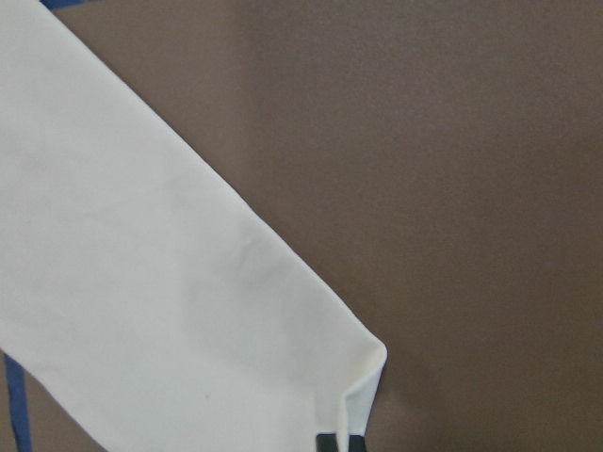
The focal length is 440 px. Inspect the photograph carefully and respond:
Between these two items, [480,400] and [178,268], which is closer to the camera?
[480,400]

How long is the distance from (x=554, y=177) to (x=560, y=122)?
0.020 metres

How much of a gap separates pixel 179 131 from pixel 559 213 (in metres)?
0.155

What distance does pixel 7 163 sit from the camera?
20.4 cm

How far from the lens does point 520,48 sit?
16.2 cm

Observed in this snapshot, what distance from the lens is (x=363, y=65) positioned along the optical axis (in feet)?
0.567

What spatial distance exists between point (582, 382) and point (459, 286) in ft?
0.186

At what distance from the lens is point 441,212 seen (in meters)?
0.169

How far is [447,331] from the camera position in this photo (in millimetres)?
170

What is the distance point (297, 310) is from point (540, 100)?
4.85 inches

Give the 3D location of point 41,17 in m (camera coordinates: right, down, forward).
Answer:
(-0.119, -0.095, 0.198)

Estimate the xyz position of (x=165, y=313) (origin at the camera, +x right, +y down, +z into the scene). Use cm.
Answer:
(-6.0, 3.9, 19.1)

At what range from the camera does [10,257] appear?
205 millimetres

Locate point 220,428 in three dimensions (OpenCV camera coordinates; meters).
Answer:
(-0.036, 0.088, 0.188)

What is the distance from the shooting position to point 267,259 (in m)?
0.182

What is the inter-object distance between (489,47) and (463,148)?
0.039 metres

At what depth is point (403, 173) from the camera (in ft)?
0.562

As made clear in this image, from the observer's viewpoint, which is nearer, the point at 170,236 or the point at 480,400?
the point at 480,400

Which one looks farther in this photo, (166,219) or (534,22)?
(166,219)

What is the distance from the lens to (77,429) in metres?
0.202

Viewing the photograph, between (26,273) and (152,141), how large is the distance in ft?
0.289
